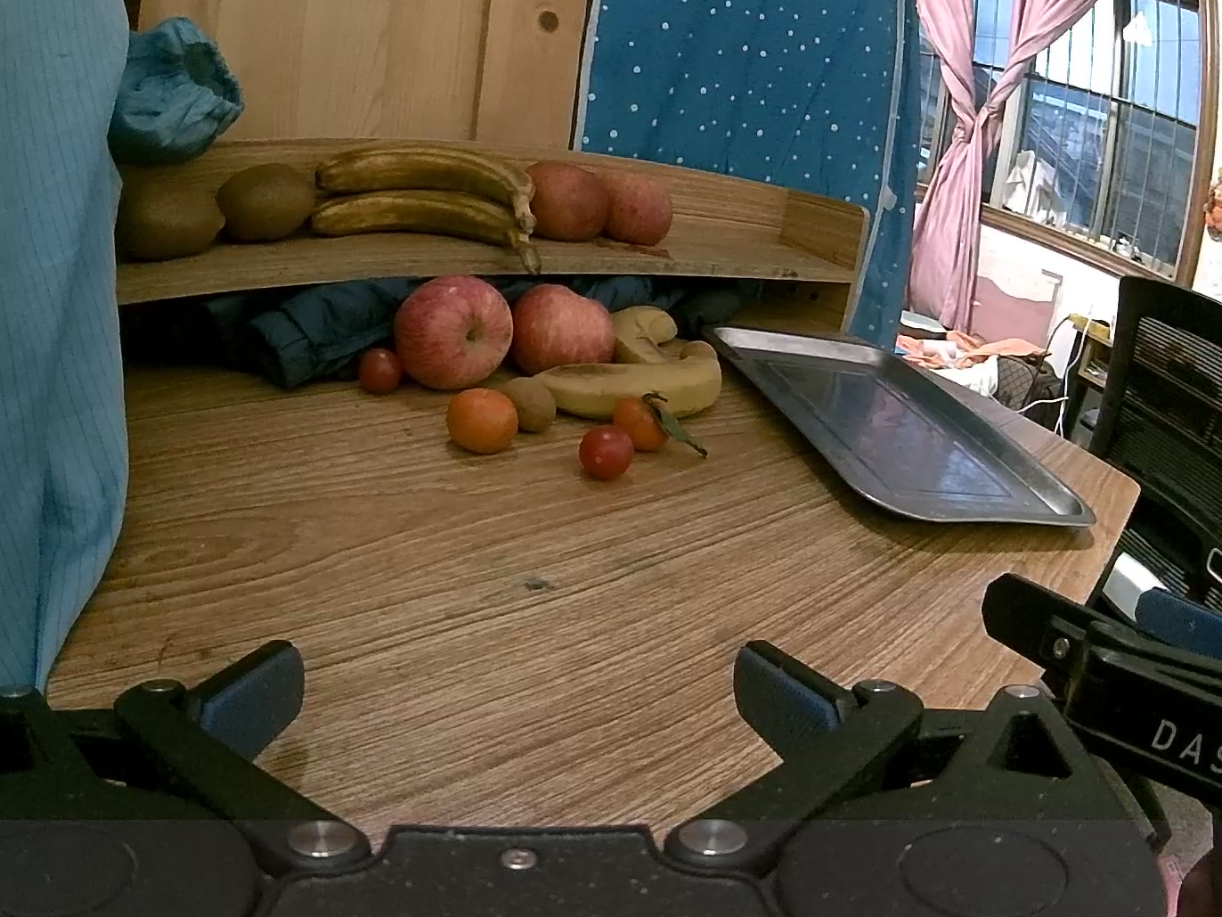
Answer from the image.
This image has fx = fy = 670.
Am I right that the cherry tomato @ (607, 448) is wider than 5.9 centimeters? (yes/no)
no
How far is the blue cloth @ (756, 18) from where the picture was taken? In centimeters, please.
I'd estimate 52.0 centimeters.
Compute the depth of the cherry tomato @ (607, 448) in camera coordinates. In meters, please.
0.291 meters or so.
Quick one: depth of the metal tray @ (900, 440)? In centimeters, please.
About 38.9 centimeters from the camera.
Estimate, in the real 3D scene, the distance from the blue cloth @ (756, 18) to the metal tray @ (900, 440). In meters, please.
About 0.462 meters apart.
